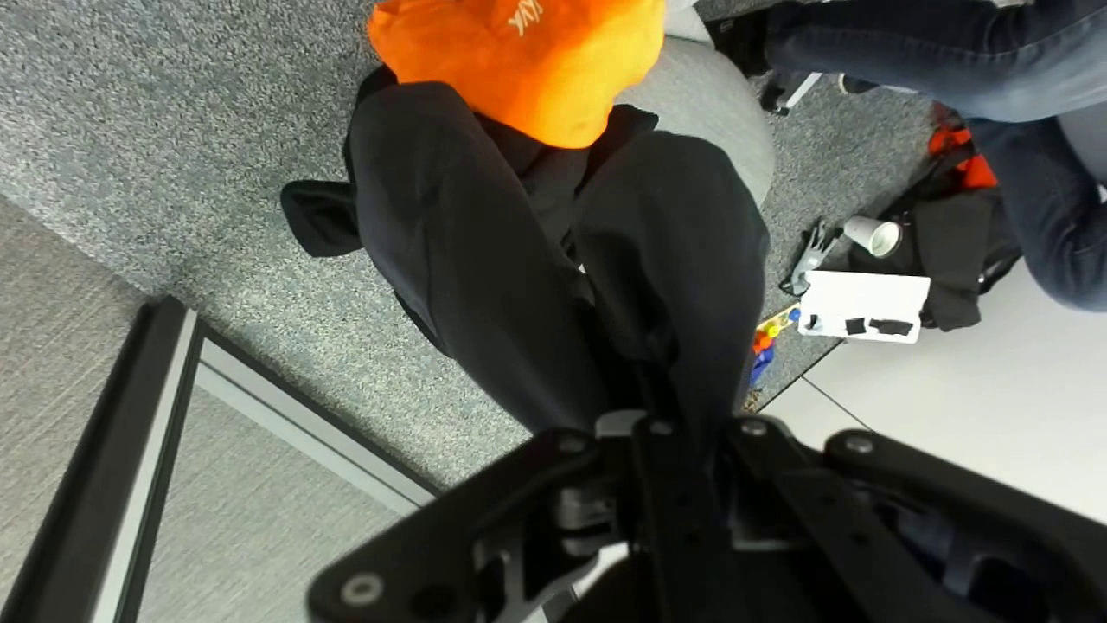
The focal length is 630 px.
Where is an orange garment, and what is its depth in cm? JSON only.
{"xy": [540, 59], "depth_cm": 43.4}
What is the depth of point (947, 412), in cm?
156.3
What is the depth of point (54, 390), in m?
1.19
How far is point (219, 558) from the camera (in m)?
1.43
